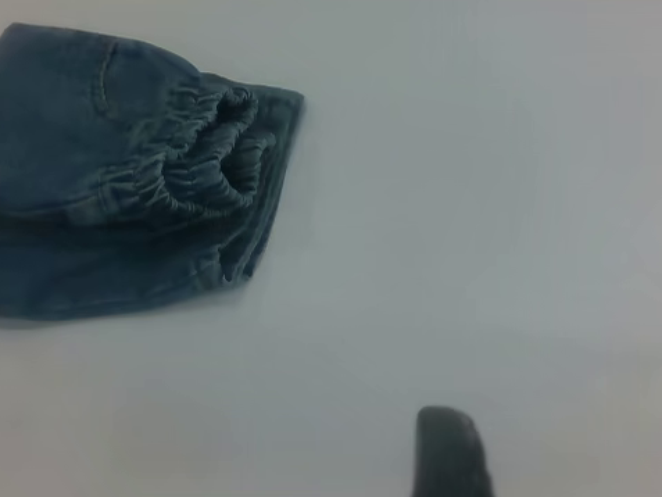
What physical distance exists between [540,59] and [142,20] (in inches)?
12.72

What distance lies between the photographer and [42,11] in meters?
0.716

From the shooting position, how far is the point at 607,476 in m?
0.437

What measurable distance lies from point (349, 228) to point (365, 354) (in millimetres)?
94

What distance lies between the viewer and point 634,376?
46.9cm

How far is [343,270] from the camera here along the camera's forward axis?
1.728 feet

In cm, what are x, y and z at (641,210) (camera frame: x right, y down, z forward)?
(19.5, -2.4, 53.8)

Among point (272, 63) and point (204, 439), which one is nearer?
point (204, 439)

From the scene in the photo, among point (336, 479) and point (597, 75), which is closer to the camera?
point (336, 479)

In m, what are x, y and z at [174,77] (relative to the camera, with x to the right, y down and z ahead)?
(-0.105, -0.115, 0.564)

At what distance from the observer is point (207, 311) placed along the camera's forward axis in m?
0.515

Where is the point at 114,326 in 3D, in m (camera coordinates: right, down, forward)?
(-0.132, 0.048, 0.512)

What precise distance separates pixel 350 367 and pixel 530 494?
0.118 meters

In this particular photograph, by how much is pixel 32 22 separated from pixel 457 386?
47.7 centimetres

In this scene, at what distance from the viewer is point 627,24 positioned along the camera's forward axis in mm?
646

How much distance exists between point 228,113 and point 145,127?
0.178 feet

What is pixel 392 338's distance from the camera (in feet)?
1.621

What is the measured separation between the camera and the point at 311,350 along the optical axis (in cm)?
49.4

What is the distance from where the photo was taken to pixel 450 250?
0.529m

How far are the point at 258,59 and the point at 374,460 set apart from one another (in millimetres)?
341

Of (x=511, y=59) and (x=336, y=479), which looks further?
(x=511, y=59)
